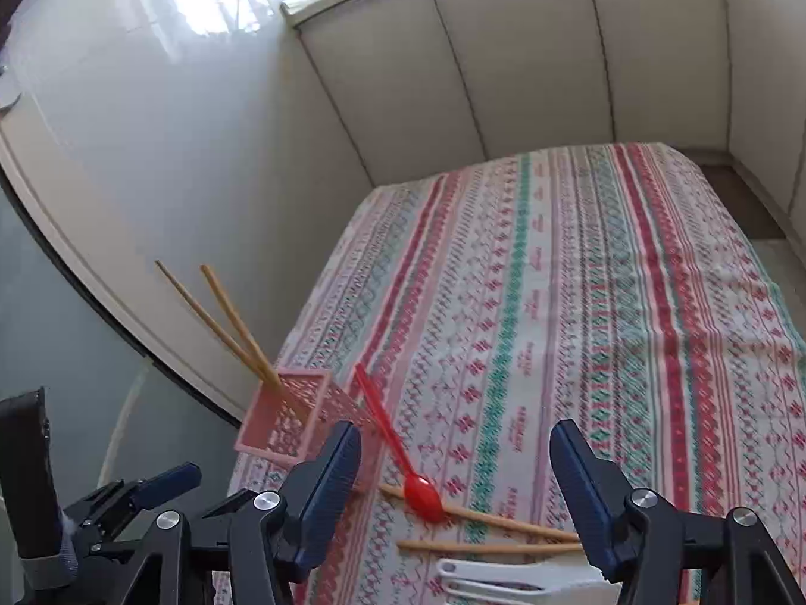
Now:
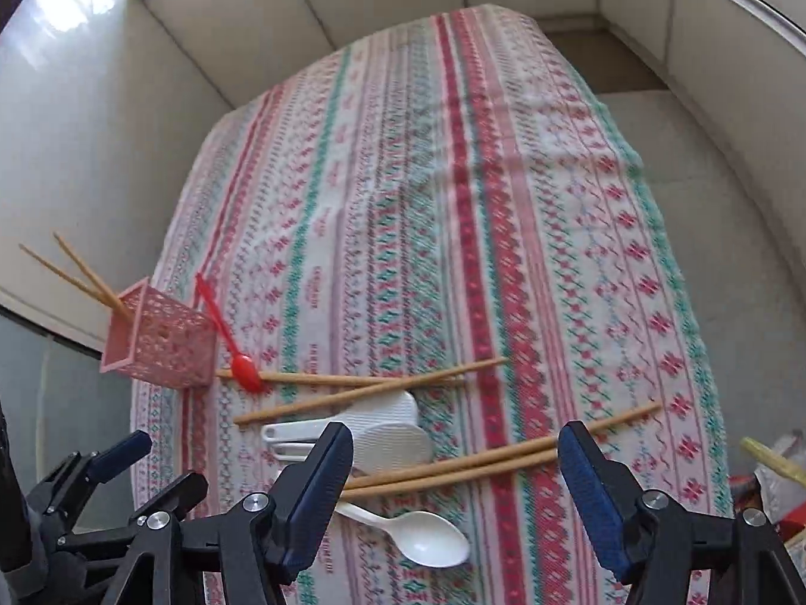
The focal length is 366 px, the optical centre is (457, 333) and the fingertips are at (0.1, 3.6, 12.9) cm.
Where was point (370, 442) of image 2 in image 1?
[568, 597]
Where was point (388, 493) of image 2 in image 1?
out of view
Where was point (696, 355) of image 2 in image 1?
out of view
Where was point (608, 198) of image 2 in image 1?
[784, 387]
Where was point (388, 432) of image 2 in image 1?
[587, 590]
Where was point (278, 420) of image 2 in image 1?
[458, 556]
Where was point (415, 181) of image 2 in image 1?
[629, 341]
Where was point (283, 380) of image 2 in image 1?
[469, 517]
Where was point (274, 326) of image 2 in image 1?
[464, 457]
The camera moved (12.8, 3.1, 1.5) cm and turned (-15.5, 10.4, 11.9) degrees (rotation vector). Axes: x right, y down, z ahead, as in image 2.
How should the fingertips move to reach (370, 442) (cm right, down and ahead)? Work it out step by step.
In image 1: (568, 597)
Lens distortion: too large to triangulate
Estimated depth ≈ 24.1 cm
Right of the camera ≈ -6.0 cm
Down from the camera ≈ 7.5 cm
From the fingertips = (right, down, depth) − fingertips = (-6.0, 7.5, 24.1) − (0.1, 3.6, 12.9) = (-6.1, 3.9, 11.2) cm
Between the fingers? no
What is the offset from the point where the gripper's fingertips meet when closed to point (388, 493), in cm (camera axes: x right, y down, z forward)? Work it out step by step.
In image 1: out of view, so can't triangulate
Estimated depth ≈ 22.7 cm
Right of the camera ≈ -4.7 cm
Down from the camera ≈ 10.8 cm
From the fingertips = (right, down, depth) − fingertips = (-4.7, 10.8, 22.7) − (0.1, 3.6, 12.9) = (-4.8, 7.2, 9.8) cm
Between the fingers? no
